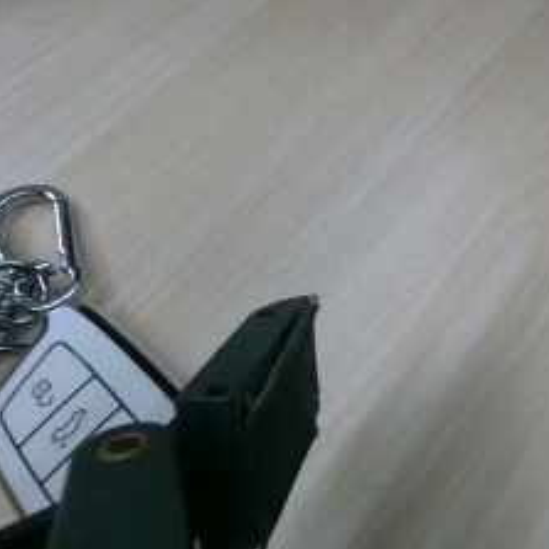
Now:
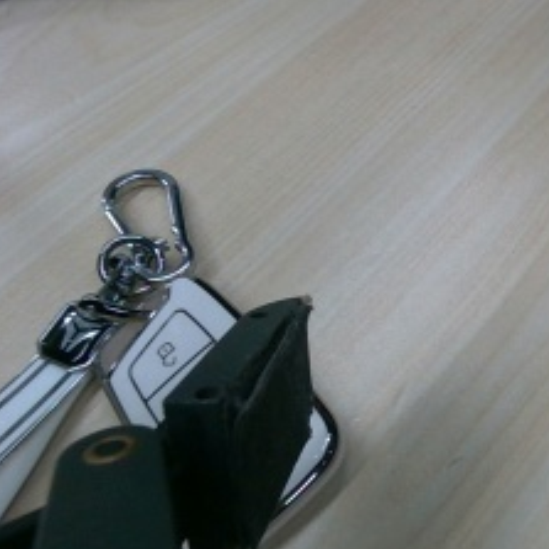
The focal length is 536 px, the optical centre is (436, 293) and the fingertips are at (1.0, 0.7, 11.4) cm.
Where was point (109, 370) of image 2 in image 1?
out of view
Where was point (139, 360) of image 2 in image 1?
[11, 402]
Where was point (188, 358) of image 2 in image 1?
[66, 396]
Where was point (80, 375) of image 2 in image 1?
out of view
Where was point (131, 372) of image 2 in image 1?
[3, 416]
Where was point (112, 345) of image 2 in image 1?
out of view
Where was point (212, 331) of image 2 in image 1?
[95, 364]
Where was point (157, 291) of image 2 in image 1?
[37, 322]
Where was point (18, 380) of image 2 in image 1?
out of view
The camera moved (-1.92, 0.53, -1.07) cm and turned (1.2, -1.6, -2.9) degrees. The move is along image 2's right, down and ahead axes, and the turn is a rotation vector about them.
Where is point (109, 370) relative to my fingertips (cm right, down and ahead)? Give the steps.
Same point in image 1: out of view, so can't triangulate
Depth ≈ 13.1 cm
Right of the camera = (x - centre x) * depth / focal length = (109 - 436) * 13.1 / 536 = -8.0 cm
Down from the camera = (y - centre y) * depth / focal length = (370 - 293) * 13.1 / 536 = 1.9 cm
Offset = (right, down, depth) - fingertips = (-8.0, 1.9, 13.1) - (1.0, 0.7, 11.4) = (-9.0, 1.2, 1.7) cm
Between the fingers? no
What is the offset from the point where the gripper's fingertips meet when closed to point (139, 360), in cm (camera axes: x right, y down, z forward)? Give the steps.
Same point in image 1: (11, 402)
Lens distortion: small
With the camera's turn undone = (11, 402) rotated by (-1.2, 1.6, 2.9) degrees = (28, 390)
Shift in x = 28 - 139 = -111 px
Pixels from centre = 28 - 436 = -408 px
Depth = (focal length * move right - pixels from centre * move ahead) / shift = (536 * (-1.92) - (-408) * (-1.07)) / (-111) = (-1029.12 - 436.56) / (-111) = -1465.68 / (-111) = 13.2 cm
Right of the camera = (x - centre x) * depth / focal length = (139 - 436) * 13.2 / 536 = -7.3 cm
Down from the camera = (y - centre y) * depth / focal length = (360 - 293) * 13.2 / 536 = 1.6 cm
Offset = (right, down, depth) - fingertips = (-7.3, 1.6, 13.2) - (1.0, 0.7, 11.4) = (-8.3, 0.9, 1.8) cm
Between the fingers? no
